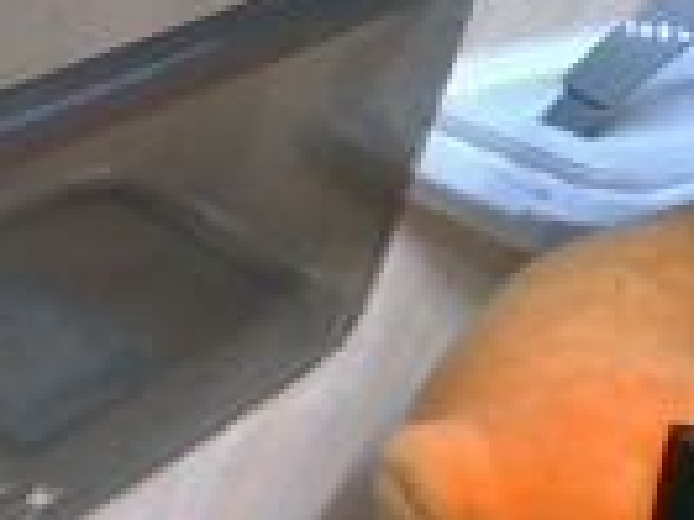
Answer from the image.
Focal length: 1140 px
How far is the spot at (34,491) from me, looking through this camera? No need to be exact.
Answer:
254 millimetres or so.
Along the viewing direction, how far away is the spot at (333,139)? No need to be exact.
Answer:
Estimated at 280 millimetres.
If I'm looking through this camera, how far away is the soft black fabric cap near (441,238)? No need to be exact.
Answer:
I don't see any soft black fabric cap in this image.
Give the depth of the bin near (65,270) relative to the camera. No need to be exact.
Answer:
Somewhere near 224 millimetres.
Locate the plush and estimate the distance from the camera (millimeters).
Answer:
(570,506), 196 millimetres
